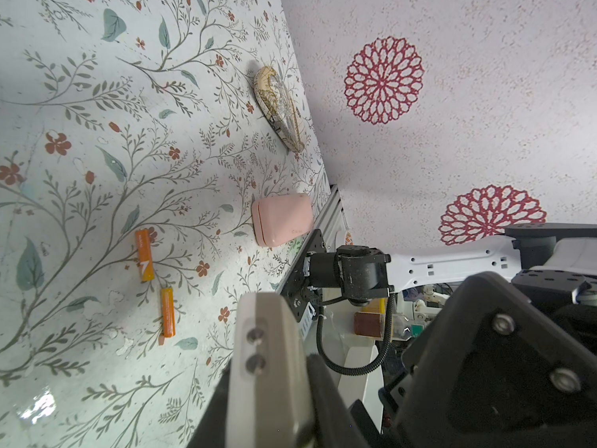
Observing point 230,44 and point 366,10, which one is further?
point 366,10

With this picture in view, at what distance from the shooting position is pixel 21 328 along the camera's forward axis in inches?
6.15

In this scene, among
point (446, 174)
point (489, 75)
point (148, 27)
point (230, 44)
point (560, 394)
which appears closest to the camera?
point (560, 394)

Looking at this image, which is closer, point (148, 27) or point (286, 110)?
point (148, 27)

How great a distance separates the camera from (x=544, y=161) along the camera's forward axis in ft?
1.96

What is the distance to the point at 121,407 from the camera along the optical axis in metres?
0.21

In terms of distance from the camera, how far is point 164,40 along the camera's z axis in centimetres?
27.5

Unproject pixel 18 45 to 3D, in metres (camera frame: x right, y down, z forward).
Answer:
(-0.193, -0.116, 0.164)

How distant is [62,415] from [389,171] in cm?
71.7

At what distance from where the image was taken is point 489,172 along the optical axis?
64.2cm

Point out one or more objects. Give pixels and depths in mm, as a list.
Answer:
- floral table (44,197): 171 mm
- batteries (143,255): 227 mm

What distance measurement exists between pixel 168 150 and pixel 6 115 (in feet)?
0.40

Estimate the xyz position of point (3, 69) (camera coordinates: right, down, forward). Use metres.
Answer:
(-0.194, -0.095, 0.156)

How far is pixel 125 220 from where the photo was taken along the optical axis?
0.22 meters

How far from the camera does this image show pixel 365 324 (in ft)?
2.62

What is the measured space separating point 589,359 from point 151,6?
39.8 centimetres

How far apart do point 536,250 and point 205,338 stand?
47.2cm

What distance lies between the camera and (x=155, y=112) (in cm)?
25.7
